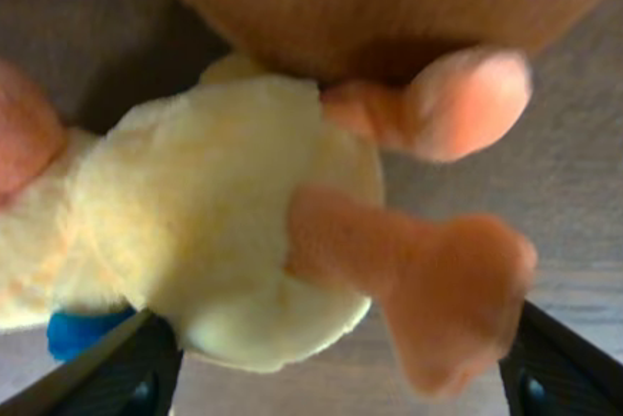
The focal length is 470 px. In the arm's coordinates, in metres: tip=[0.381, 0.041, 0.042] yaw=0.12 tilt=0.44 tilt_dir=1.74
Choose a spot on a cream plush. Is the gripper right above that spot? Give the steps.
Cream plush: at (203, 216)
Where the gripper would land: (343, 260)
Error right in the picture ≈ -0.030 m
Error up in the picture ≈ 0.021 m
Picture right, in the arm's axes = (cos(yaw), sin(yaw)) = (cos(0.12), sin(0.12)) = (0.993, 0.120)
Picture up, in the arm's axes = (-sin(yaw), cos(yaw)) = (-0.120, 0.993)
Move = error right × picture right + error up × picture up = -0.030 × (0.993, 0.120) + 0.021 × (-0.120, 0.993) = (-0.032, 0.017) m
Target = tip + move = (0.381, 0.041) + (-0.032, 0.017) = (0.349, 0.058) m
Distance to move = √((-0.032)² + 0.017²) = 0.036 m
Lined up (within 0.02 m)? 0.036 ≥ 0.02, so no
